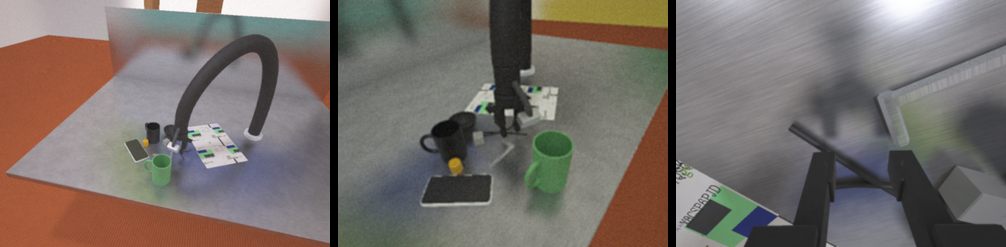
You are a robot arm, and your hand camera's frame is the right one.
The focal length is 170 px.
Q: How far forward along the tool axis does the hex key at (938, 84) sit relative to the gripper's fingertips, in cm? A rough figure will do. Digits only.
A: 1
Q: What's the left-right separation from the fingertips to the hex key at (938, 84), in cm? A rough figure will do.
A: right: 4
